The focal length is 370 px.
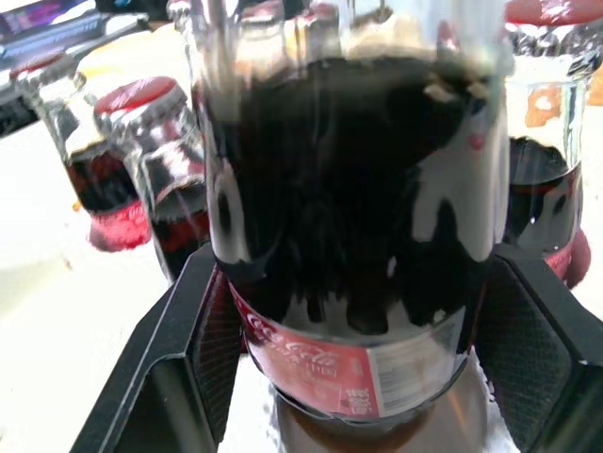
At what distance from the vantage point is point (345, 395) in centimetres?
6.6

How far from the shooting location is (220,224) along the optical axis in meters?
0.06

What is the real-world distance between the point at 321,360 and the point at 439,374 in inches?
1.01

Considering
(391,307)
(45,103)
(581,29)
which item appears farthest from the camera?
(45,103)

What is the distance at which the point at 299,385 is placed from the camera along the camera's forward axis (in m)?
0.07

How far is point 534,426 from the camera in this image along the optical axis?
6.3cm

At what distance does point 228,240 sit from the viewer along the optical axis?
6.3 cm

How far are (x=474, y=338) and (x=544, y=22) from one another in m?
0.09

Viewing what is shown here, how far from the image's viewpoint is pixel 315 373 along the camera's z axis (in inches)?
2.56

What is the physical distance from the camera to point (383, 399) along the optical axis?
0.07 meters

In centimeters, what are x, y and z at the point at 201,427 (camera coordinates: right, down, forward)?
(-1.7, 3.5, 6.4)

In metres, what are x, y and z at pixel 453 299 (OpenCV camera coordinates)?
(0.026, 0.012, 0.062)

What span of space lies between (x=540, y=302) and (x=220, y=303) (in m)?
0.06

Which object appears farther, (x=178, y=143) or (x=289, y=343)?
(x=178, y=143)

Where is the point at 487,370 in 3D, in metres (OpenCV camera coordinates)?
(0.039, 0.030, 0.075)

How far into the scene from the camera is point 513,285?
0.07 metres

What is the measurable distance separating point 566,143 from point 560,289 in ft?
0.25

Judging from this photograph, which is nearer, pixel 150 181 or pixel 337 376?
pixel 337 376

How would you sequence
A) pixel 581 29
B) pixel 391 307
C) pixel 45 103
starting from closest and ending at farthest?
pixel 391 307 < pixel 581 29 < pixel 45 103

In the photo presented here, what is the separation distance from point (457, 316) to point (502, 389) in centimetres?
2.0

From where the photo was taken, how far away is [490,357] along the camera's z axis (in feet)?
0.24

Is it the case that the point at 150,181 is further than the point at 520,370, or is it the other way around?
the point at 150,181
